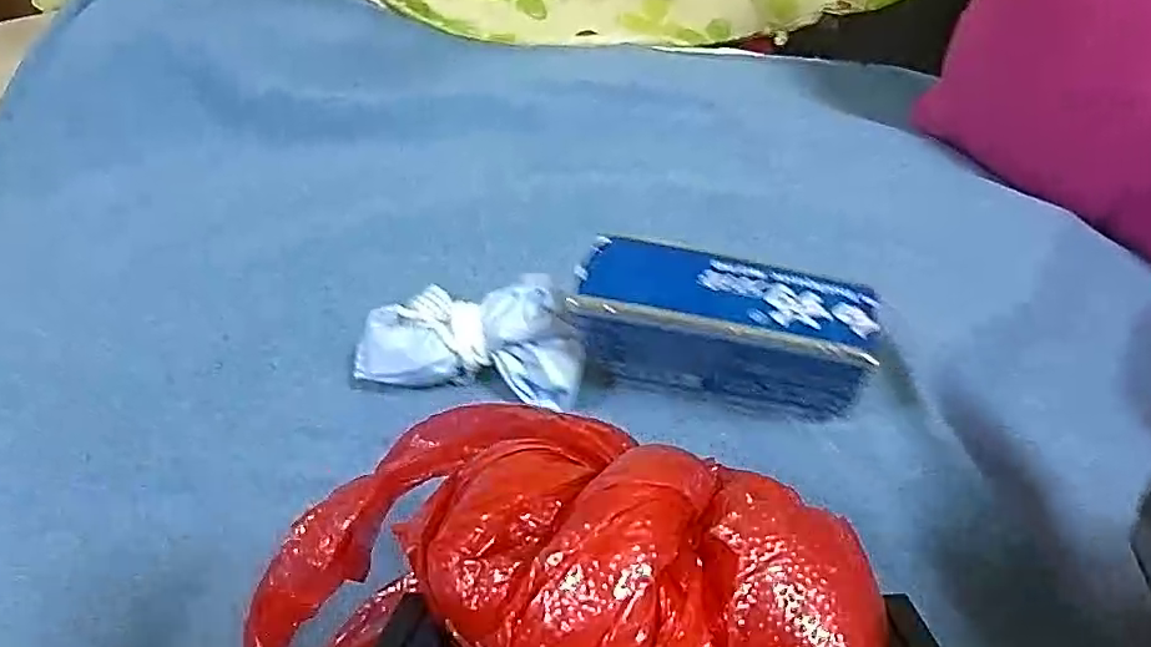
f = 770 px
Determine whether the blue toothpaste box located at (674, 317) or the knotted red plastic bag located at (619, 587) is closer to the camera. the knotted red plastic bag
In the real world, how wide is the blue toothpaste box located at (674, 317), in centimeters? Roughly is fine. roughly 4cm
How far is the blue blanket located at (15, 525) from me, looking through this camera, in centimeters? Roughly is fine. roughly 19cm
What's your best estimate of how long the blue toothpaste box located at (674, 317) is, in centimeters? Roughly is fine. roughly 9cm
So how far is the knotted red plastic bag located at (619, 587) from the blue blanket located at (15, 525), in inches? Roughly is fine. roughly 9in
